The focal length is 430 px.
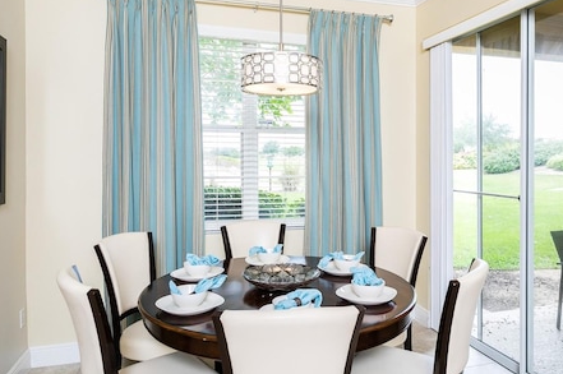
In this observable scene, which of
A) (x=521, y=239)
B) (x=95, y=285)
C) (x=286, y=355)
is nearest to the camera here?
(x=286, y=355)

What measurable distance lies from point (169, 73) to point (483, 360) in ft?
9.87

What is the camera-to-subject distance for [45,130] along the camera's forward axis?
3.03m

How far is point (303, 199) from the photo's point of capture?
361 centimetres

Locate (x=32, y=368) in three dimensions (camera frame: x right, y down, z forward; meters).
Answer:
(-1.68, 1.22, 3.10)

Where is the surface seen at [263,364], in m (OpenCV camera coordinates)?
(-0.05, 0.55, 1.37)

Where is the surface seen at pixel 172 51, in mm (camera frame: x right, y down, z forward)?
(-781, -983, 3103)

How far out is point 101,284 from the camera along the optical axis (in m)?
3.22

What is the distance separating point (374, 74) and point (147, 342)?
8.35 ft

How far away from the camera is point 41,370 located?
3.06 m

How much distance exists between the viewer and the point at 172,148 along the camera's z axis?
3111mm

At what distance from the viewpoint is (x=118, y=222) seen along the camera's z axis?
306cm

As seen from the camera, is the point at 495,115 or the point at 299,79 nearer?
the point at 299,79

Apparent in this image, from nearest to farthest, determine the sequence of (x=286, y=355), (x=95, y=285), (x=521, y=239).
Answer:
(x=286, y=355), (x=521, y=239), (x=95, y=285)

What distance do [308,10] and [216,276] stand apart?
2.25 meters

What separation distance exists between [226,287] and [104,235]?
1.34 meters

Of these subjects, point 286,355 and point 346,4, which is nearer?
point 286,355

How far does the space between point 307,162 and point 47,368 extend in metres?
2.31

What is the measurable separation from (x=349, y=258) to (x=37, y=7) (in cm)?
267

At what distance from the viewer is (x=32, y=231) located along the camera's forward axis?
3.07 m

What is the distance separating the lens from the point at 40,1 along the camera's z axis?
9.73 ft

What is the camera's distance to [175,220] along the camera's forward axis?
3156 millimetres
